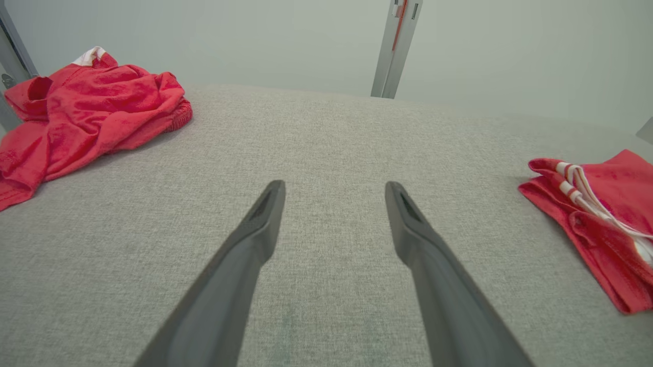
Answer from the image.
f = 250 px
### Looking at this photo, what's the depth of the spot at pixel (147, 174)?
225 mm

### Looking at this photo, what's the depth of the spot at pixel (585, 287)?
185 mm

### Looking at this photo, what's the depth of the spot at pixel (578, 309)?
173 mm

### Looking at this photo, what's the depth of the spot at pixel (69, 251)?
165 mm

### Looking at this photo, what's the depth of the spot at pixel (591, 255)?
200 mm

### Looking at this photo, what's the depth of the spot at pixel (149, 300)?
149 mm

